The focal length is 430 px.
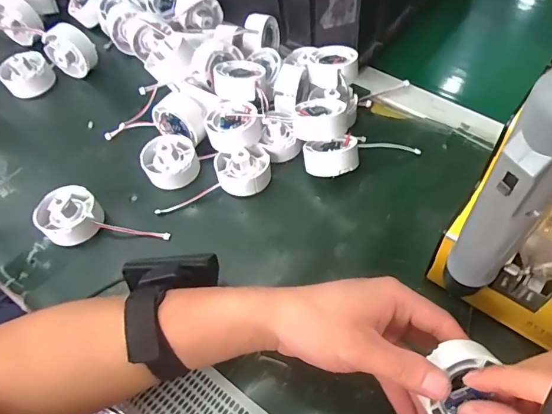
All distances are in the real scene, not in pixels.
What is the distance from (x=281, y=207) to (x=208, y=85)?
166mm

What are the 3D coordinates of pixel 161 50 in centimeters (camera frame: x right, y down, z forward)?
(-12.2, -16.9, 50.9)

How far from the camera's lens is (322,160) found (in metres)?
0.425

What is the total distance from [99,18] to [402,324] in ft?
1.789

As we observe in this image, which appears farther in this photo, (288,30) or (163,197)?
(288,30)

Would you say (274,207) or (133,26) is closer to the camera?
(274,207)

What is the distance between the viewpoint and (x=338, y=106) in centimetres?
43.5

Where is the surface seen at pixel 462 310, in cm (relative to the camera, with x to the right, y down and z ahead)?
(15.9, 8.8, 34.5)

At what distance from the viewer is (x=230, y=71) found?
48.5 centimetres

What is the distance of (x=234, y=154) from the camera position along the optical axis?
437 mm

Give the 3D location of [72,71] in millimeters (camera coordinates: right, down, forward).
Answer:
(-247, -163, 576)

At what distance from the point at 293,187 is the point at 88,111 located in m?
0.273

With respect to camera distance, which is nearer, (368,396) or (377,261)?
(368,396)

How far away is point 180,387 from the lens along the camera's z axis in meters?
0.315

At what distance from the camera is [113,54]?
1.998 feet

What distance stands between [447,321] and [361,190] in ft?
0.634

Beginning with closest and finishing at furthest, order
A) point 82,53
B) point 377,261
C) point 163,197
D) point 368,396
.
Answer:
point 368,396
point 377,261
point 163,197
point 82,53

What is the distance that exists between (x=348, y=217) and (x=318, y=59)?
179mm

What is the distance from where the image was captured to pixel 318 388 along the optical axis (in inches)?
12.60

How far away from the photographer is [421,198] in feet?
1.351

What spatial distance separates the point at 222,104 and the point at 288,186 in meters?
0.108

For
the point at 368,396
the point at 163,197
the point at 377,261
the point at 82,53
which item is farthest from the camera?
the point at 82,53

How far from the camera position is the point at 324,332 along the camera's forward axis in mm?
255
